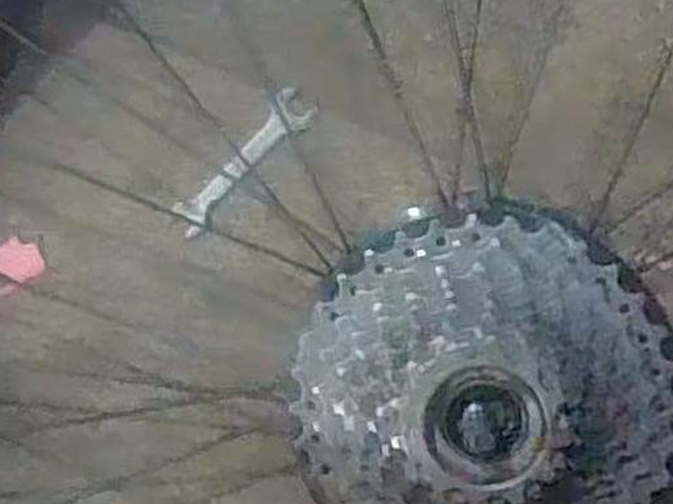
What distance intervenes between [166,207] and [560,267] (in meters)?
0.200

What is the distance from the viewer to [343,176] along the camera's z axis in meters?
0.448

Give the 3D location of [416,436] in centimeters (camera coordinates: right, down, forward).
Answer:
(2.4, 5.6, 29.1)

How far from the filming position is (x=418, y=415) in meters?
0.291

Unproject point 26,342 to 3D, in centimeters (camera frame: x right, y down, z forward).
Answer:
(-14.6, 4.3, 43.8)

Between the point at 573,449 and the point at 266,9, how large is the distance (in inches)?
10.36

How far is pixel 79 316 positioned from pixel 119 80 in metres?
0.114

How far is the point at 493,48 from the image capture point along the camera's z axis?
44.8cm

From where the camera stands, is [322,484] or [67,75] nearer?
[322,484]

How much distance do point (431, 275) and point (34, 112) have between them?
0.234 meters

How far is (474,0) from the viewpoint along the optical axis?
1.480ft

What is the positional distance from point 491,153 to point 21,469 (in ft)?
0.860

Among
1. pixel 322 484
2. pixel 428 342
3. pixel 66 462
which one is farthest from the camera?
pixel 66 462

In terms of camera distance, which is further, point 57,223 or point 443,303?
point 57,223

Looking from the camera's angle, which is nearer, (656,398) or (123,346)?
(656,398)

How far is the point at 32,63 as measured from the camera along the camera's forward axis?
1.479ft

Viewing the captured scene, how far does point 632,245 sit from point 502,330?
0.175 m

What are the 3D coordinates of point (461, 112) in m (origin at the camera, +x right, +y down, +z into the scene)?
(0.058, -0.065, 0.444)

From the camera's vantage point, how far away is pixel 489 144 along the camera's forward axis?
442 mm

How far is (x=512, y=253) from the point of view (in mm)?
318

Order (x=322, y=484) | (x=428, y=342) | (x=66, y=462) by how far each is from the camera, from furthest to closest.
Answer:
(x=66, y=462) > (x=322, y=484) > (x=428, y=342)

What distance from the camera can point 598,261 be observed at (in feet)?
1.053

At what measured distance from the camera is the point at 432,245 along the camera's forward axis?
324 mm
